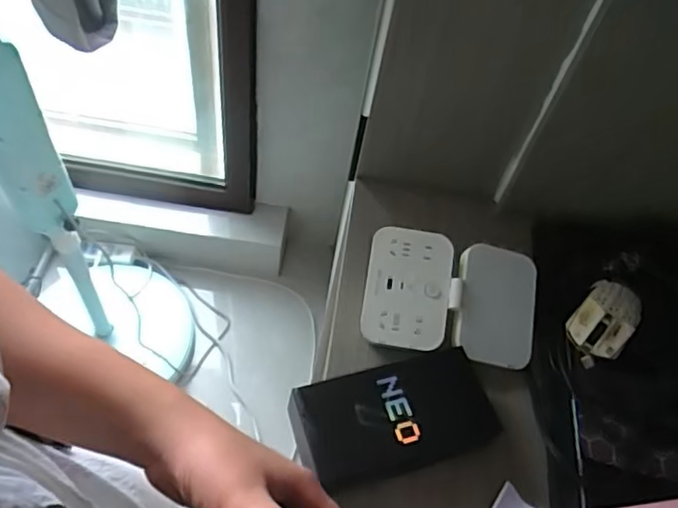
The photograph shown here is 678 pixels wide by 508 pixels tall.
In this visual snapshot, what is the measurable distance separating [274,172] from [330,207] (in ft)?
0.527

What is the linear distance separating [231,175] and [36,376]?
1178 millimetres

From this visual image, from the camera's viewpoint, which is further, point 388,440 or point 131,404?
point 388,440

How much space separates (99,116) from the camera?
54.22 inches

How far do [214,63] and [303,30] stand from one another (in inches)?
9.03

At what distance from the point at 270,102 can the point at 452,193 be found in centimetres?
71.3

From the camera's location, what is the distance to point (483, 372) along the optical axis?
0.640 m

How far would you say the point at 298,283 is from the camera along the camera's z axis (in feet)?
5.363

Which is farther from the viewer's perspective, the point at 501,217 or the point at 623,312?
the point at 501,217

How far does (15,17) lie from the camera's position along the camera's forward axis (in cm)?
117.7

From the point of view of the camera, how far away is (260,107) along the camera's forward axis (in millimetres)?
1371

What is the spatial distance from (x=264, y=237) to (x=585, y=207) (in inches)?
33.41

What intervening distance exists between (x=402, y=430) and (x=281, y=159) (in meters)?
0.995

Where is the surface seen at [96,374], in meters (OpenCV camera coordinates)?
(-0.136, 0.067, 0.335)

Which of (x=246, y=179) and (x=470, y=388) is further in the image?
(x=246, y=179)

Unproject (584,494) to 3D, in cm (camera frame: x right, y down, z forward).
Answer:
(22.8, 22.4, 55.6)

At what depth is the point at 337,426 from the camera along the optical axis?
0.556m

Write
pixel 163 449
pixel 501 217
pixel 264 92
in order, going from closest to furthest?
pixel 163 449
pixel 501 217
pixel 264 92

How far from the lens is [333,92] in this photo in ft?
4.325

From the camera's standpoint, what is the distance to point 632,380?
0.605 metres

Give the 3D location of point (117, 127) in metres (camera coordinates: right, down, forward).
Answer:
(-0.518, -0.296, 1.402)

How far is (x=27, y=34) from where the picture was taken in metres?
1.234

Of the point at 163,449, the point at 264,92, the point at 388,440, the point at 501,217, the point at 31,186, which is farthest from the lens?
the point at 264,92
